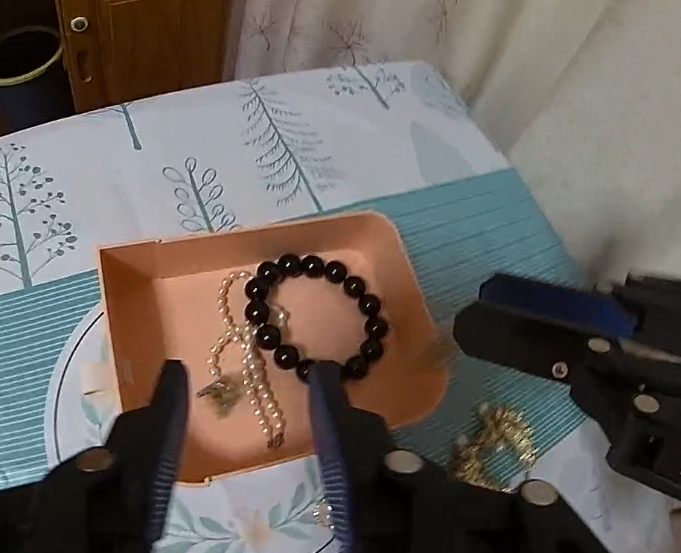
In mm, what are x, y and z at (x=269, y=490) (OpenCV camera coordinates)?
(-35, 122, 239)

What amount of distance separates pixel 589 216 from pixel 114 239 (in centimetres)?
38.9

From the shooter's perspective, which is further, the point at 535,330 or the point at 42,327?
the point at 42,327

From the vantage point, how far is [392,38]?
0.55 meters

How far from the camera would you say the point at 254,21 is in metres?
0.74

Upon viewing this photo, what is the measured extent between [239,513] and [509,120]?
1.380 ft

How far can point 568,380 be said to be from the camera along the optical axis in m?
0.12

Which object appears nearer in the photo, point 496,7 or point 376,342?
point 376,342

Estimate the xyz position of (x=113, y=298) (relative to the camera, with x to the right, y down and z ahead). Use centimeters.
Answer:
(-11.9, 1.2, 22.2)

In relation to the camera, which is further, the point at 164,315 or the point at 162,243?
the point at 164,315

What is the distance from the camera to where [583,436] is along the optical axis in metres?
0.32

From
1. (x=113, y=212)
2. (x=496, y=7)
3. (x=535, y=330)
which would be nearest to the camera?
(x=535, y=330)

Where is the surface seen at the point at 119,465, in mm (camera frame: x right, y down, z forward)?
(-40, 36, 73)

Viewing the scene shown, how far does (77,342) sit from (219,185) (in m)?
0.15

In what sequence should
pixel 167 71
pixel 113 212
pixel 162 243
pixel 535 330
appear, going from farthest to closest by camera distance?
1. pixel 167 71
2. pixel 113 212
3. pixel 162 243
4. pixel 535 330

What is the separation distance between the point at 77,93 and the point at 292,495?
37.13 inches

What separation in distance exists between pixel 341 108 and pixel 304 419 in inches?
10.31

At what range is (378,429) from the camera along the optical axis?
0.319 ft

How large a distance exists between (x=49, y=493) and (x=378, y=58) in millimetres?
635

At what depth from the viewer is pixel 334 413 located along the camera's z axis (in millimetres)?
101

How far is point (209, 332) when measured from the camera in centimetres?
26.4

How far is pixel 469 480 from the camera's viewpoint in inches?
10.67

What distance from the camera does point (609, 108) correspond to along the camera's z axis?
0.31m
